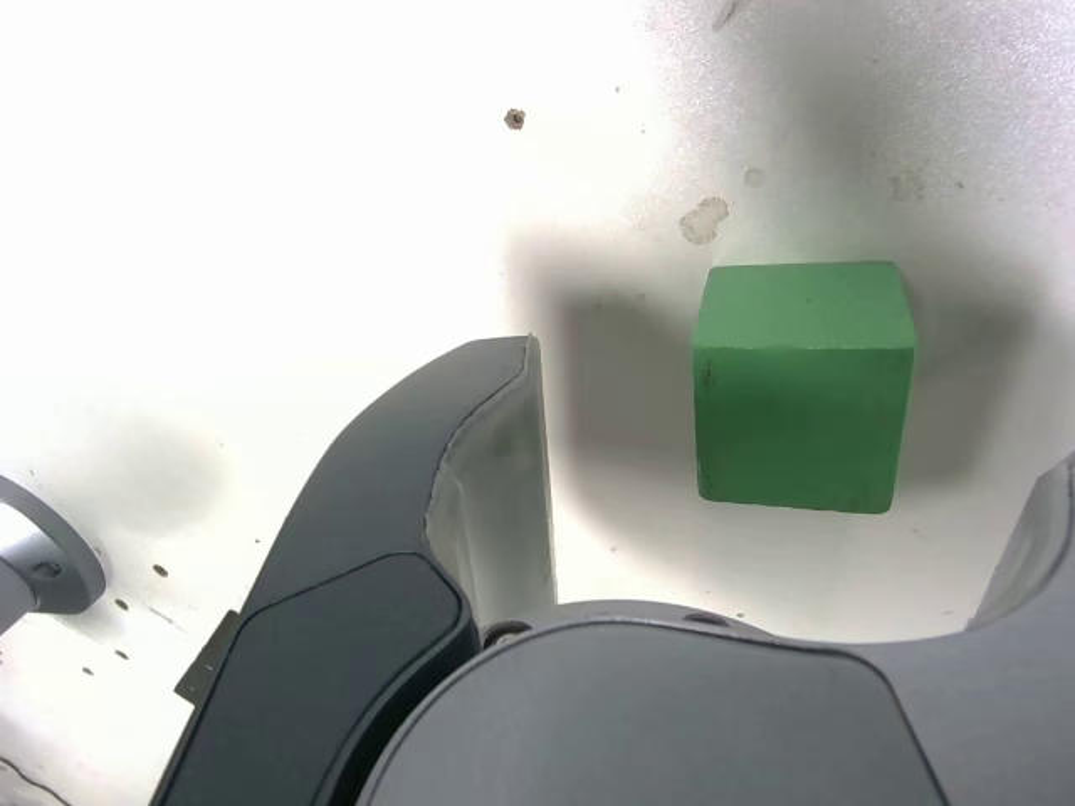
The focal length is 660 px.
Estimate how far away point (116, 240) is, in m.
0.21
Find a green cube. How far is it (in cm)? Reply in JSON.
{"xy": [805, 383], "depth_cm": 12.5}
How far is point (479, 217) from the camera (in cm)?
17.0
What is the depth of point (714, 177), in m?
0.15
